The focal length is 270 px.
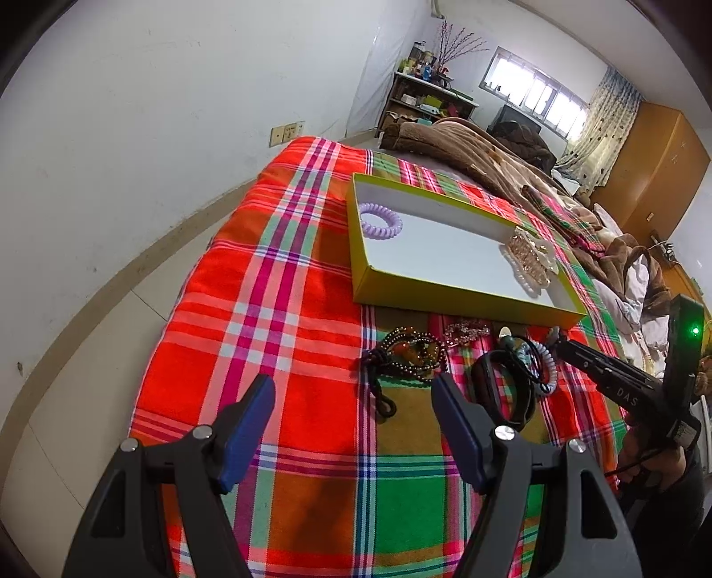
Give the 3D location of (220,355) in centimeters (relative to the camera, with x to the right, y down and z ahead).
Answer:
(-7.4, 2.9, 14.0)

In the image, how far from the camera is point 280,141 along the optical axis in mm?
1023

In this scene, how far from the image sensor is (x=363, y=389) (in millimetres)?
155

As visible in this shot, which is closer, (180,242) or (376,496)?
(376,496)

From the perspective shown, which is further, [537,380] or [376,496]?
[537,380]

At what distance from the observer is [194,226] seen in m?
0.824

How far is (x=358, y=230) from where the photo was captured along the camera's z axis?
19.7cm

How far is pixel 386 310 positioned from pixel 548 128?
113.70 inches

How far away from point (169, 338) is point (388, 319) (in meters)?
0.146

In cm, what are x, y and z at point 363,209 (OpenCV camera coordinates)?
(1.2, -9.7, 26.5)

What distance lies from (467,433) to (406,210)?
0.260 m

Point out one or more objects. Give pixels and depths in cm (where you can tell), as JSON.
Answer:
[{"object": "light-blue coil tie", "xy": [550, 365]}, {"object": "purple coil hair tie", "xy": [381, 221]}, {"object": "black band", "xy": [499, 391]}, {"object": "cluttered shelf", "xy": [423, 98], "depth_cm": 180.4}, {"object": "shallow yellow box", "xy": [445, 296], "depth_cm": 18.8}, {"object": "dark bead bracelet", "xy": [410, 356]}]

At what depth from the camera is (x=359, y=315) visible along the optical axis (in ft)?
0.605

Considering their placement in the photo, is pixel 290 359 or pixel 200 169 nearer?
pixel 290 359

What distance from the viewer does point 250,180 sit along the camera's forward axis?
1002 mm

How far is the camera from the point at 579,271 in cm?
38.3

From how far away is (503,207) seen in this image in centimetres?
42.1
